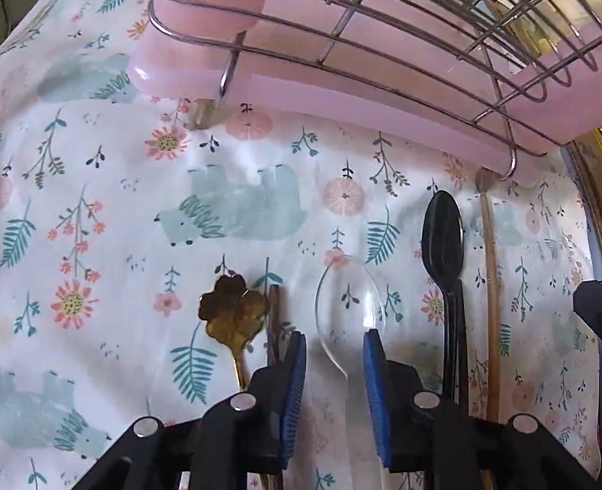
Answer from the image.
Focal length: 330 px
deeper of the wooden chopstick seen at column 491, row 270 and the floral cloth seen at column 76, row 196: wooden chopstick
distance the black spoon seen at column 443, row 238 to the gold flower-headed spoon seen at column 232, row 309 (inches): 4.3
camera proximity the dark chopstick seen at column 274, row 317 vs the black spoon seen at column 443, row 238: dark chopstick
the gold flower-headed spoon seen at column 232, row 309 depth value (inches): 5.0
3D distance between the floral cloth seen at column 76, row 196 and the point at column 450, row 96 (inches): 7.8
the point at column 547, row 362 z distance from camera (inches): 6.9
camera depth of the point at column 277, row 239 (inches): 5.6
